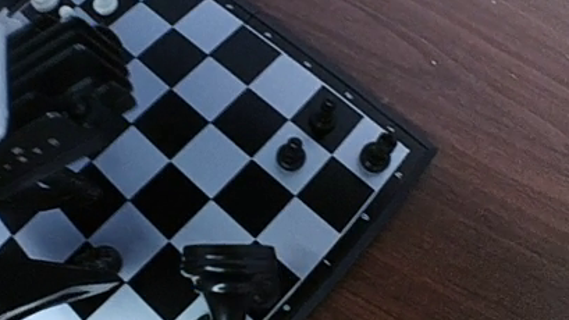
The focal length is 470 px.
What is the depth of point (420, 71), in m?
0.296
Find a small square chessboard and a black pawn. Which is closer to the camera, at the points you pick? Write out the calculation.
Small square chessboard: at (227, 85), depth: about 27.8 cm
Black pawn: at (374, 156), depth: about 24.6 cm
Compare the depths: 24.6 < 27.8
Closer to the camera: black pawn
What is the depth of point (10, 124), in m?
0.101
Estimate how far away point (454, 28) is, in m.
0.312
